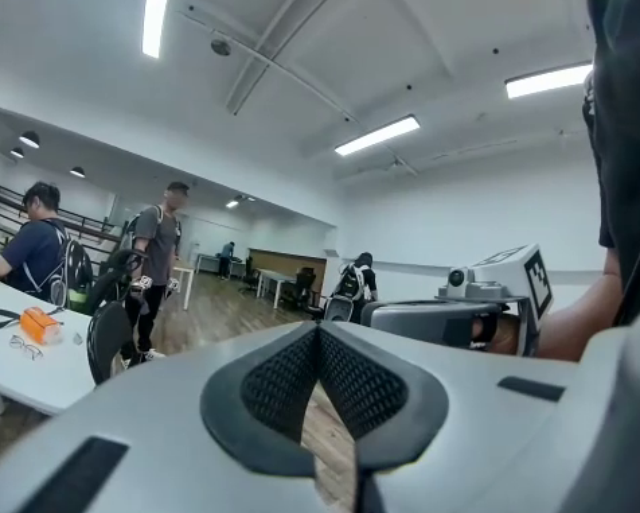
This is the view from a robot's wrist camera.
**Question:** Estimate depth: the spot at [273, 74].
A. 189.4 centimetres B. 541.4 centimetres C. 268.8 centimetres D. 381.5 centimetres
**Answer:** A. 189.4 centimetres

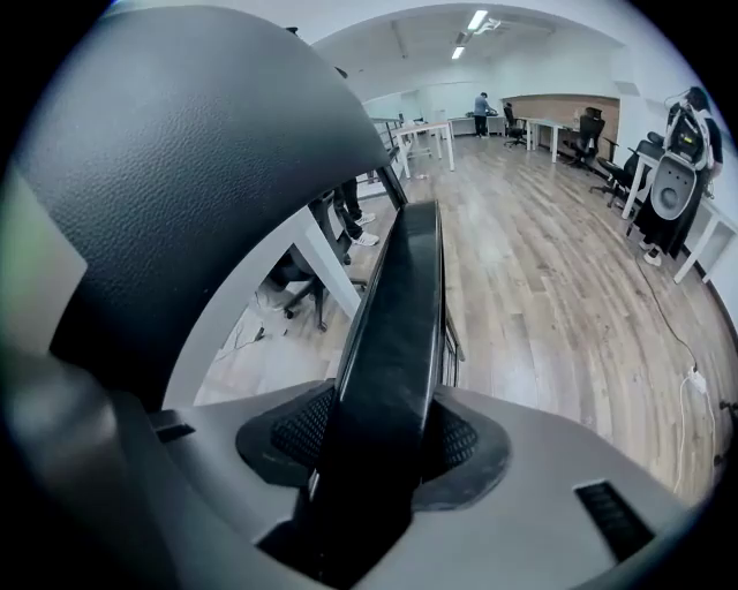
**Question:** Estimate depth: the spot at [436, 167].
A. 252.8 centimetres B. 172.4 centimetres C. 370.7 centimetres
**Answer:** A. 252.8 centimetres

